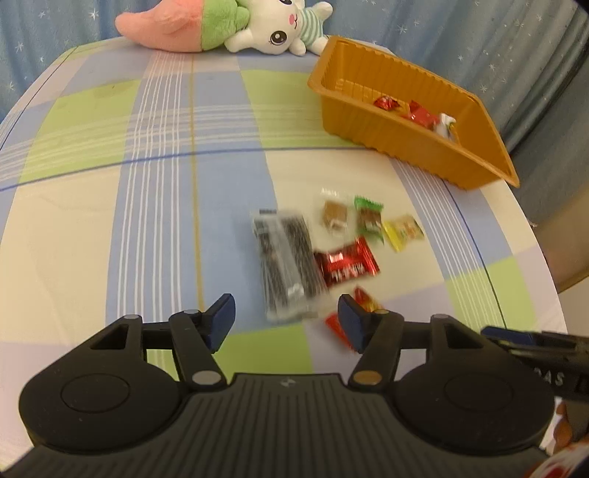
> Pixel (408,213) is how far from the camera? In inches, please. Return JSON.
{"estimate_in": 10.5}
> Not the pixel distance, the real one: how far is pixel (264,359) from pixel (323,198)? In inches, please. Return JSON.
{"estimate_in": 6.0}
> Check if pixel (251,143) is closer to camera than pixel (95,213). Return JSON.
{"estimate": false}
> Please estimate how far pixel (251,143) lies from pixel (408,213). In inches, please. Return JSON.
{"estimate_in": 7.1}
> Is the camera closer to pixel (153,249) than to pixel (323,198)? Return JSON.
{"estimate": true}
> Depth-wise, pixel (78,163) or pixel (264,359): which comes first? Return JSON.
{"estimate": "pixel (264,359)"}
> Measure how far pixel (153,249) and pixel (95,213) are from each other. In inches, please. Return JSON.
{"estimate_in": 2.9}
